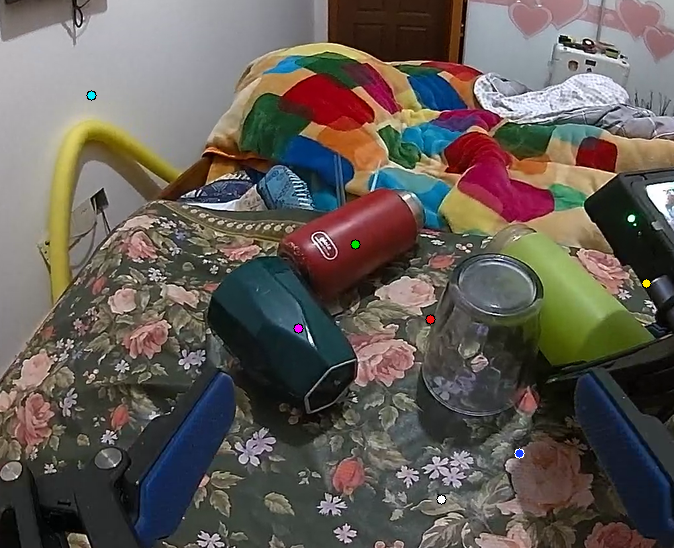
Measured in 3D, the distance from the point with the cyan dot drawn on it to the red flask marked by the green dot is 119.9 centimetres.
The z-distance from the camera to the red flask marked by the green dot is 30.5 centimetres.
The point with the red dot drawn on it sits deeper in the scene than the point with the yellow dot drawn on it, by 16.3 centimetres.
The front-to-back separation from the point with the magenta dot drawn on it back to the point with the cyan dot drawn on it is 79.1 centimetres.
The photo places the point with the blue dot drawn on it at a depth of 21.0 centimetres.
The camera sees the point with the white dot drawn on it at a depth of 19.9 centimetres.
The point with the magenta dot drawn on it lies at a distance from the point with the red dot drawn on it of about 11.8 centimetres.
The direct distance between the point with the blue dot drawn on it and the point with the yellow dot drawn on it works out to 12.9 centimetres.
